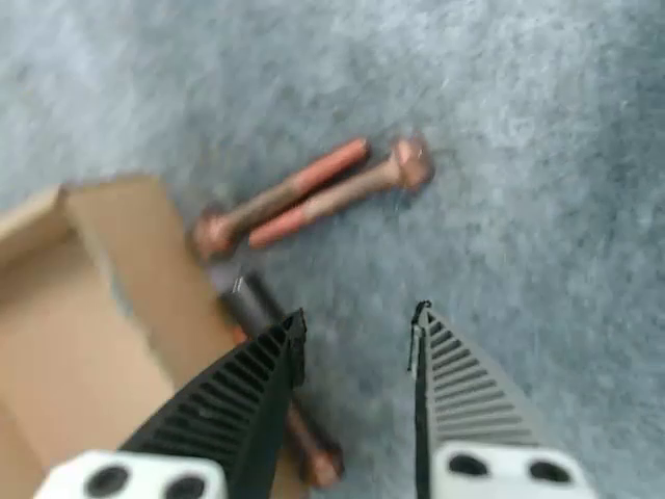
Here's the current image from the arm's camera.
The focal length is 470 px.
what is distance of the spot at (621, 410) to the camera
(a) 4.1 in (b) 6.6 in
b
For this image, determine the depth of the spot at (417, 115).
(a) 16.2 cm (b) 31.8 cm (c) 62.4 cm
a
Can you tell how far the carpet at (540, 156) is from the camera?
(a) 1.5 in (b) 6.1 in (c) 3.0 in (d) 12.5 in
b
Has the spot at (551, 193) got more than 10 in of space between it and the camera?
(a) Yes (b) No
b
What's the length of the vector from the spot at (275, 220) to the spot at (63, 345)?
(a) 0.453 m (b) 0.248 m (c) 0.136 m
c
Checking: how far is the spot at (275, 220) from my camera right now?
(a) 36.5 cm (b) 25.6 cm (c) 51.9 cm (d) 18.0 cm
d
